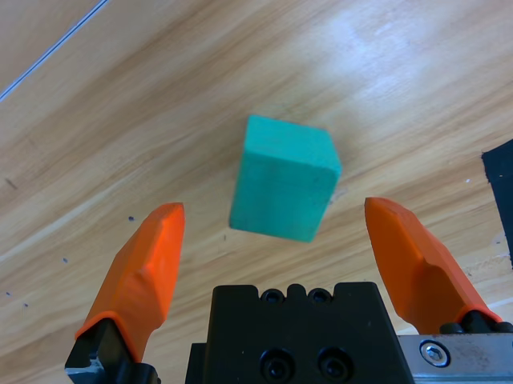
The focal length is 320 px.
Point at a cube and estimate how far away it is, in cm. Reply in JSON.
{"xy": [284, 180], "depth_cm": 12.7}
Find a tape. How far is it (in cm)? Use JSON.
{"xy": [501, 193], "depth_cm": 17.4}
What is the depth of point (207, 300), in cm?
23.4
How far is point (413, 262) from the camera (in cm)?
9.9
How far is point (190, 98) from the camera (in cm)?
15.1
